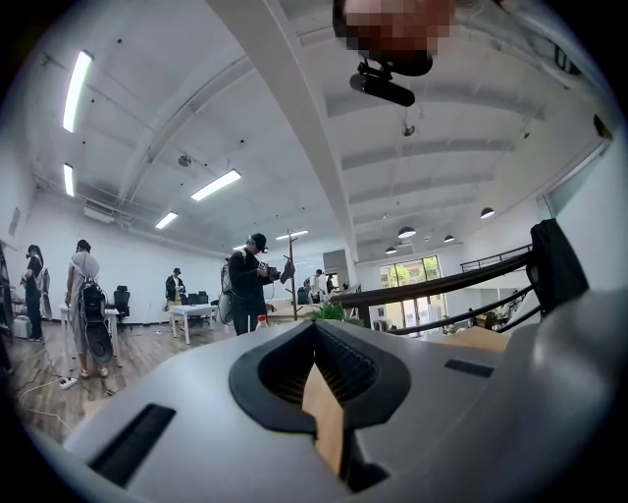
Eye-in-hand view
Check which of the surface at (x=442, y=170) and the surface at (x=185, y=171) is farther from the camera.
the surface at (x=442, y=170)
Find the real distance, not the image one, between the surface at (x=442, y=170) and the surface at (x=360, y=203). No need to be exact. Say it as you would aloud.
two hundred fifty-seven centimetres
How far is the surface at (x=440, y=228) from where the picture was taken? No need to be exact. Say it as you would aloud.
five hundred fifty-nine centimetres
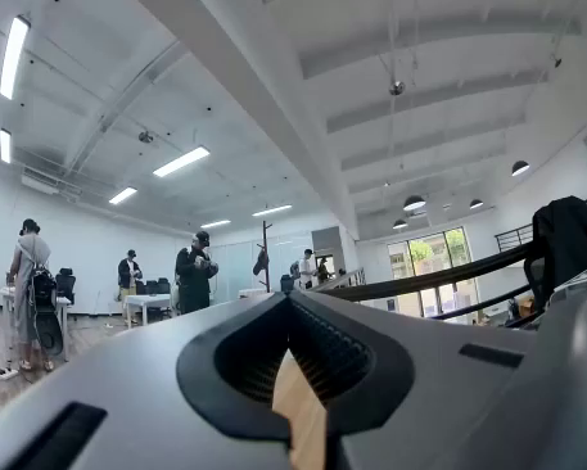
Check which of the surface at (x=127, y=94) and the surface at (x=188, y=104) is farther from the camera.
the surface at (x=188, y=104)
Find the real distance, not the image one, between the surface at (x=127, y=94) and the surface at (x=188, y=104). No need to be exact. Say it as you would aloud.
eighty-four centimetres
How far is the surface at (x=299, y=189) from where the picture was taken? No need to be exact. Say it as you would aloud.
five hundred forty-two centimetres
